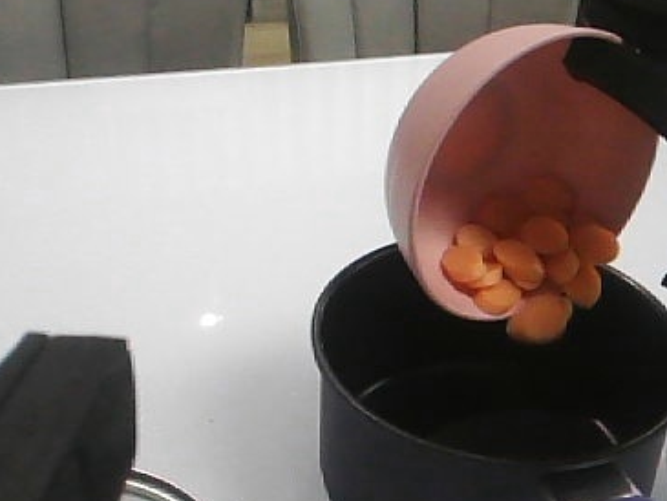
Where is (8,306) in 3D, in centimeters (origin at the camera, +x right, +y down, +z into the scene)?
(-19.5, 3.3, 56.4)

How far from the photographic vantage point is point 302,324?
1.796 feet

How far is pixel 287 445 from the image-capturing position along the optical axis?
46.0 cm

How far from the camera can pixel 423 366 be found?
1.629 feet

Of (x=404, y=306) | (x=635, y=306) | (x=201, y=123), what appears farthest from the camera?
(x=201, y=123)

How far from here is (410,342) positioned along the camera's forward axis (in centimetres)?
48.8

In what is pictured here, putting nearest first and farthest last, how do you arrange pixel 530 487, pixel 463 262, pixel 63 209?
pixel 530 487
pixel 463 262
pixel 63 209

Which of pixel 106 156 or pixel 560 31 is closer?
pixel 560 31

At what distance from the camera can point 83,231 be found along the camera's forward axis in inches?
25.23

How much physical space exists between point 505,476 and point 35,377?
26.1cm

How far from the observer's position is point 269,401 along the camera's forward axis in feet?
1.599

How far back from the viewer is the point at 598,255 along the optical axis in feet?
1.308

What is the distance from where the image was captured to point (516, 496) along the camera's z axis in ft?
1.112

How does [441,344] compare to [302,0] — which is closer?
[441,344]

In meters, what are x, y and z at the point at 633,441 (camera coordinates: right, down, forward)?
(0.115, 0.073, 0.341)

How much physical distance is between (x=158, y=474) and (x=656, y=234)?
39.8 centimetres

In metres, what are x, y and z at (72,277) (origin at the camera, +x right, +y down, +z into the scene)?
(-0.166, 0.016, 0.592)

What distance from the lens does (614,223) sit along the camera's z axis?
1.352ft

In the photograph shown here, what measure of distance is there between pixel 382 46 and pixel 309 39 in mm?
175

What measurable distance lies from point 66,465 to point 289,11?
124.5 cm

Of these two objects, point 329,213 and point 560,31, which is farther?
point 329,213

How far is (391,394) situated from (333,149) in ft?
1.070

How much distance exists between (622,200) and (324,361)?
0.157m
